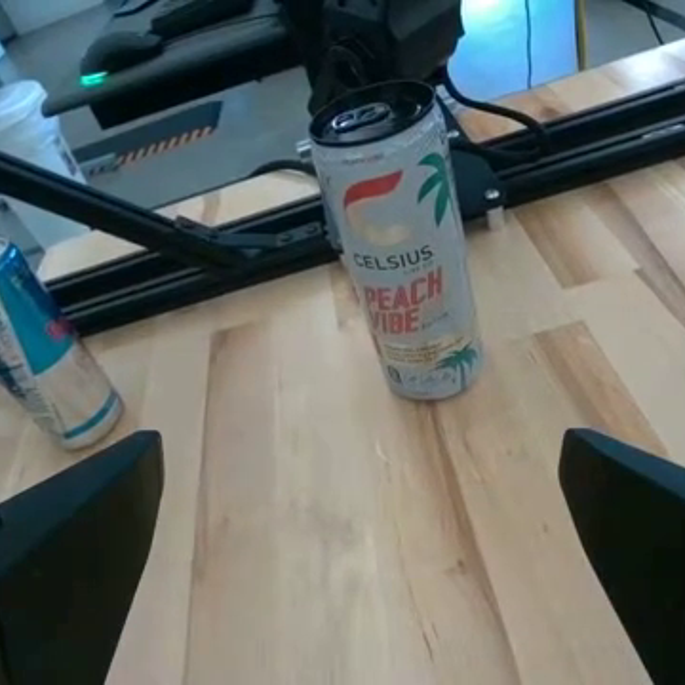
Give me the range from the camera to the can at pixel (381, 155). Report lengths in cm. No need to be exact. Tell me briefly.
The can at pixel (381, 155) appears at a camera distance of 24 cm.

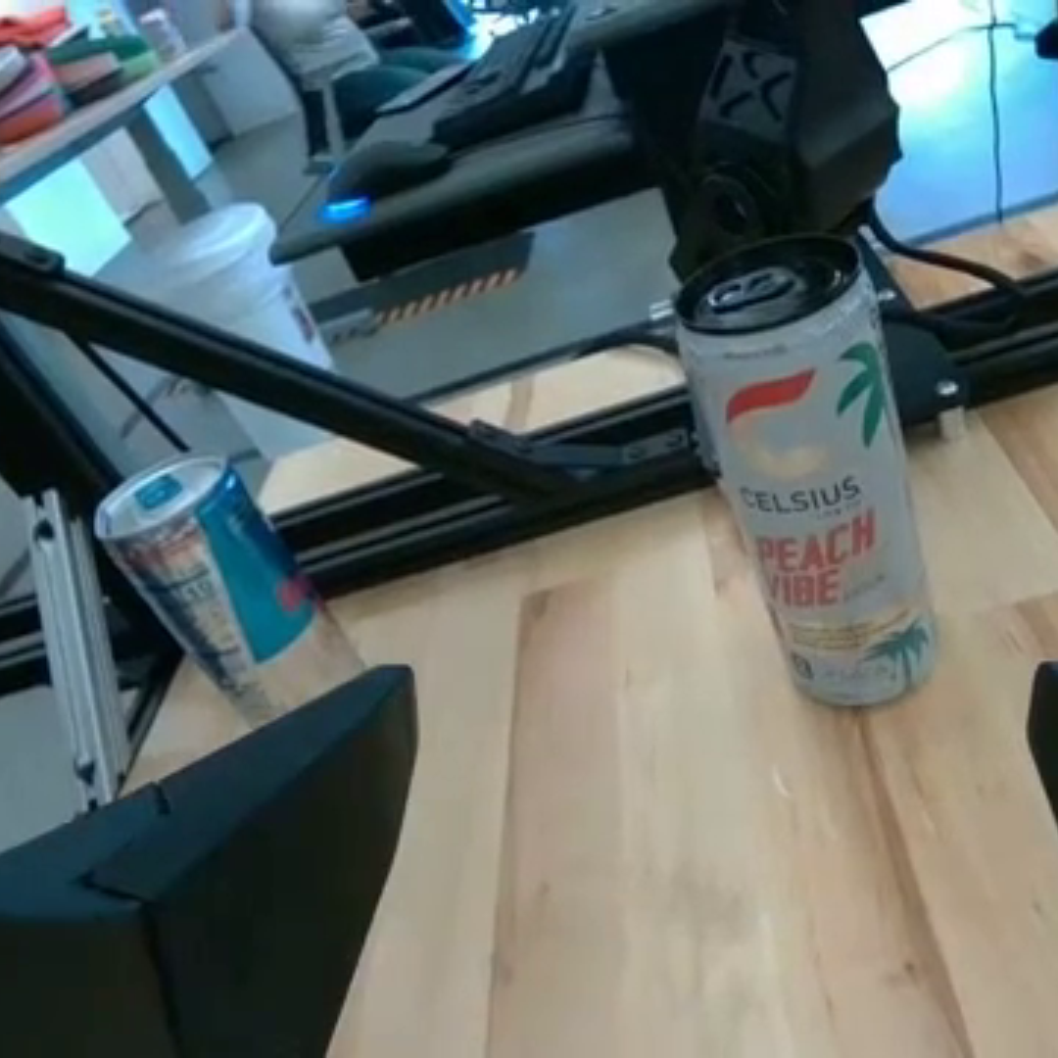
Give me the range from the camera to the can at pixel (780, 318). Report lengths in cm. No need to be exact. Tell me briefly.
The can at pixel (780, 318) appears at a camera distance of 25 cm.

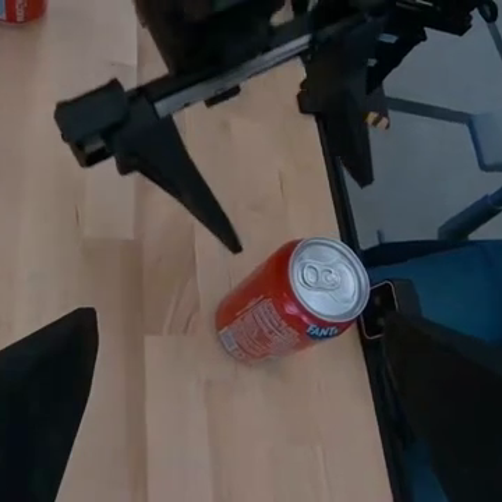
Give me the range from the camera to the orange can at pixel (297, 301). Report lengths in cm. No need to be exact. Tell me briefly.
The orange can at pixel (297, 301) appears at a camera distance of 26 cm.

